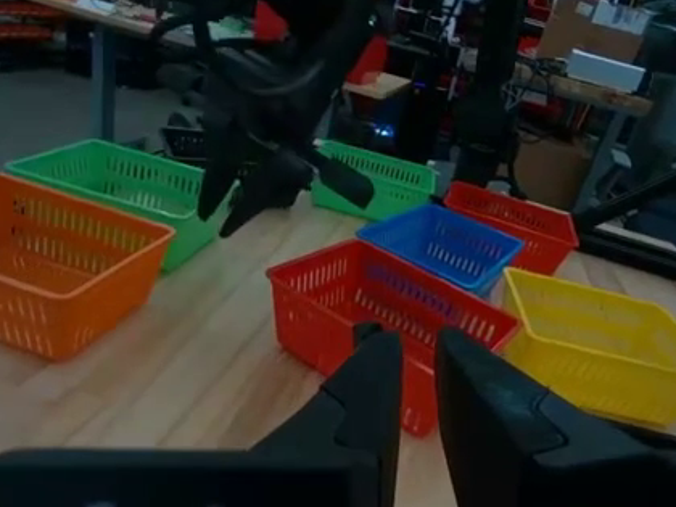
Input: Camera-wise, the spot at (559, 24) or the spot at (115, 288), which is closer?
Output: the spot at (115, 288)
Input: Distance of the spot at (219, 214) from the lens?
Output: about 520 mm
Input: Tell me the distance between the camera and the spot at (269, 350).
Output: about 376 mm
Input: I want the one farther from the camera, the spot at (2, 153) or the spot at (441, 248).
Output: the spot at (2, 153)
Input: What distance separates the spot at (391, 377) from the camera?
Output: about 80 mm
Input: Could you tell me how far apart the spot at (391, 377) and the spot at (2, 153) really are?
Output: about 3271 mm
